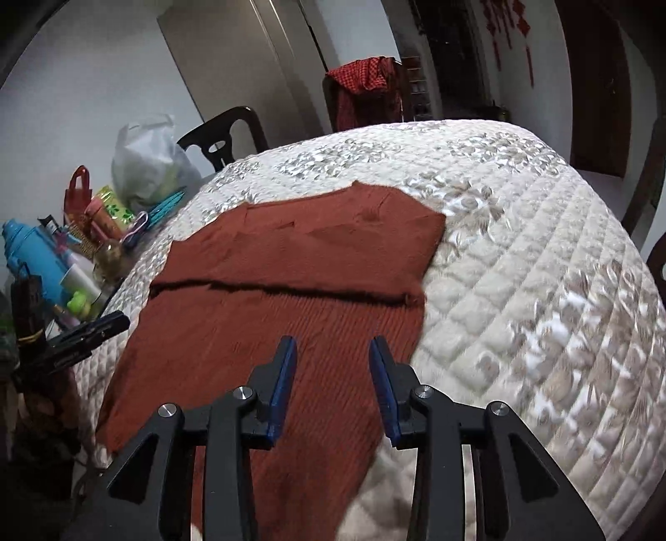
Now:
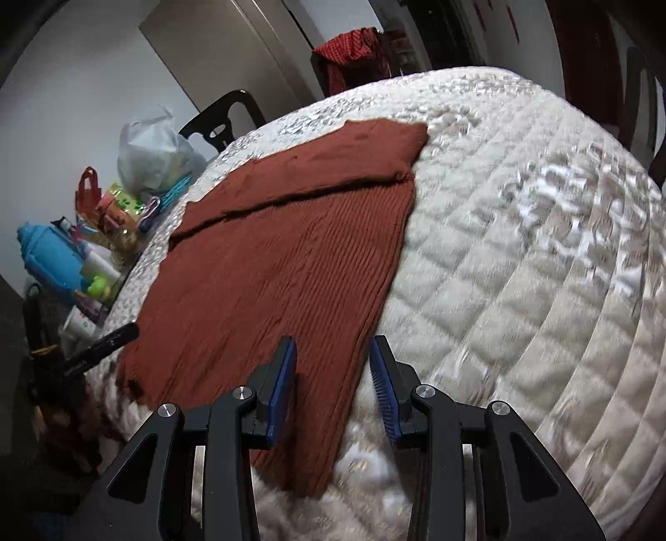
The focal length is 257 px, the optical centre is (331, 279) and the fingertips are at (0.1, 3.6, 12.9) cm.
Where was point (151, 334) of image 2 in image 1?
[130, 402]
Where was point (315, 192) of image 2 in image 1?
[312, 291]
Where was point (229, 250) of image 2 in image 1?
[213, 334]
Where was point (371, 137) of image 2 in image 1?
[381, 221]
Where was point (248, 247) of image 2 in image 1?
[233, 340]
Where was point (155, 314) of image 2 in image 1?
[136, 378]
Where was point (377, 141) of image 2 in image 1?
[387, 230]
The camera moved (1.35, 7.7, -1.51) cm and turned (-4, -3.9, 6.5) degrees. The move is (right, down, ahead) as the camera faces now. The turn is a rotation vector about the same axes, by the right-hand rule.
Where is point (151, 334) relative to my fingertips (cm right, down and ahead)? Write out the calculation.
In image 1: (130, 402)
Lens distortion: too large to triangulate
Depth by eye: about 22.6 cm
Right of the camera: about -19.7 cm
Down from the camera: about 6.0 cm
Offset = (right, down, depth) - fingertips = (-19.7, 6.0, 22.6) - (0.1, 3.6, 12.9) = (-19.8, 2.4, 9.7) cm
Would closing now pinch that exact spot? no
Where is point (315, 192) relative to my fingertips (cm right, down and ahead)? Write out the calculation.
In image 1: (312, 291)
Lens distortion: small
With the camera's turn undone = (312, 291) rotated by (4, 3.9, -6.5) degrees = (330, 274)
Disparity in y = 274 - 192 = 82 px
Pixels from centre = 274 - 279 = -5 px
Depth = (focal length * move down - pixels from centre * move ahead) / disparity = (257 * 7.7 - (-5) * (-1.51)) / 82 = (1978.9 - 7.55) / 82 = 1971.35 / 82 = 24.0 cm
Right of the camera: about -1.5 cm
Down from the camera: about -8.6 cm
Offset = (right, down, depth) - fingertips = (-1.5, -8.6, 24.0) - (0.1, 3.6, 12.9) = (-1.6, -12.2, 11.1) cm
Would closing now pinch that exact spot? no
